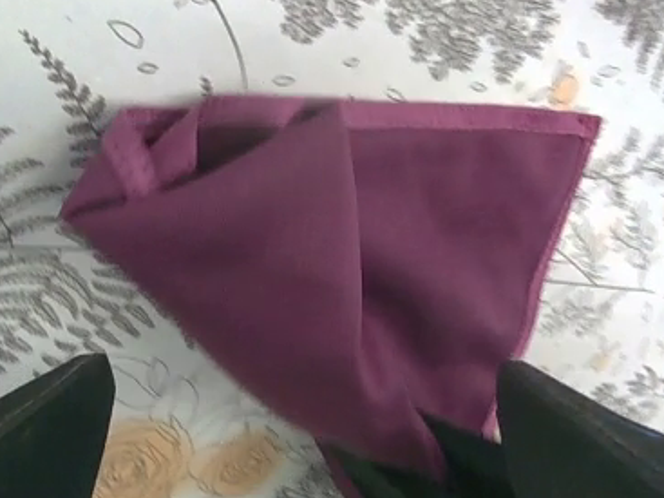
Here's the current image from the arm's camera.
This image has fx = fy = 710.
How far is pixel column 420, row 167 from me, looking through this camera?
Roughly 0.227m.
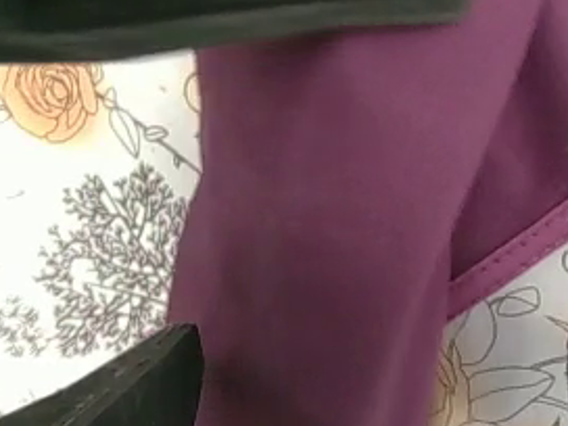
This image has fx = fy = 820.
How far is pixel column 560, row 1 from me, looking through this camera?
Roughly 0.150m.
